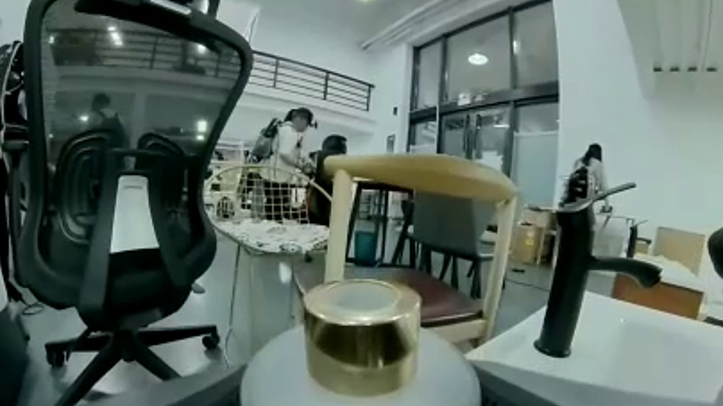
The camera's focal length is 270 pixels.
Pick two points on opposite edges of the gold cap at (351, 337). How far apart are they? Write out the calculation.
Physical span ≈ 2.5 cm
Edge pixels: (306, 337), (416, 337)
Span in the image = 416 − 306 = 110 px
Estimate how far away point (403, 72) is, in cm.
556.7
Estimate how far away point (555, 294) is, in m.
0.28
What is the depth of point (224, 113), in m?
0.62
